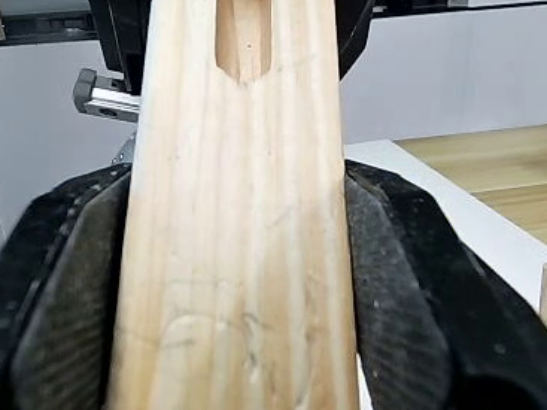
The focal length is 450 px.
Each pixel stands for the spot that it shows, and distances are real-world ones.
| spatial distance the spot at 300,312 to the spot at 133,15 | 3.4 inches |
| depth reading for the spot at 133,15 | 4.5 inches |
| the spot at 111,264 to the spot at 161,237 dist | 0.4 inches |
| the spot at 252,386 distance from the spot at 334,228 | 1.1 inches |
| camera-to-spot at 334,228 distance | 3.2 inches |
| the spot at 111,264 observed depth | 3.0 inches |
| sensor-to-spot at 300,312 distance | 3.0 inches |
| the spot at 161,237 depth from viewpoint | 3.0 inches |
